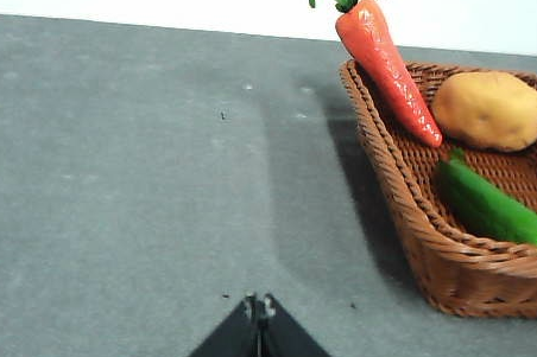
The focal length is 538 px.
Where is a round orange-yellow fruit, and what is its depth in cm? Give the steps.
Position in the image: (487, 109)
Edges: (484, 148), (494, 70)
Apparent span = √((494 - 484)² + (148 - 70)²) = 79 px
Actual span ≈ 6.6 cm
Depth = focal length · actual span / apparent span = 538 · 6.6 / 79 = 44.9 cm
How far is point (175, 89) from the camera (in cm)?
54.7
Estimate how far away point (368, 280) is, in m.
0.328
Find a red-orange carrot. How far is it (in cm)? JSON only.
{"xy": [387, 66], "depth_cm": 45.8}
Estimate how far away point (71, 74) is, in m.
0.553
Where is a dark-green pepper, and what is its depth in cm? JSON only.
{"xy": [494, 208], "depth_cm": 33.6}
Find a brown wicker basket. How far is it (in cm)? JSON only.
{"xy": [487, 267], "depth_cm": 25.3}
